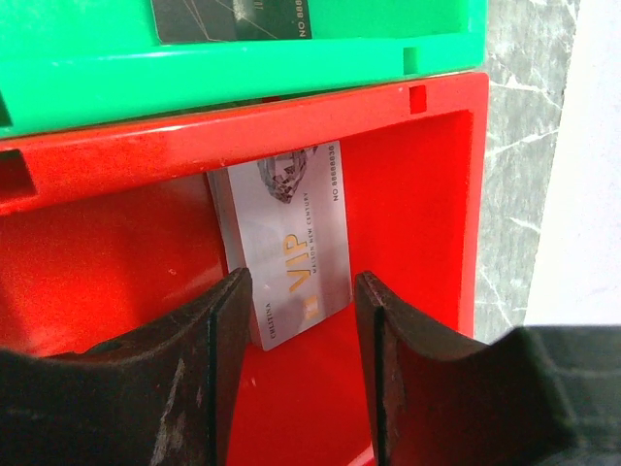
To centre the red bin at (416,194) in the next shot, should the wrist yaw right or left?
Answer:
right
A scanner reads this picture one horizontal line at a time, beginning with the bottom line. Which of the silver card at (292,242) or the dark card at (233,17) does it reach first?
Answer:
the silver card
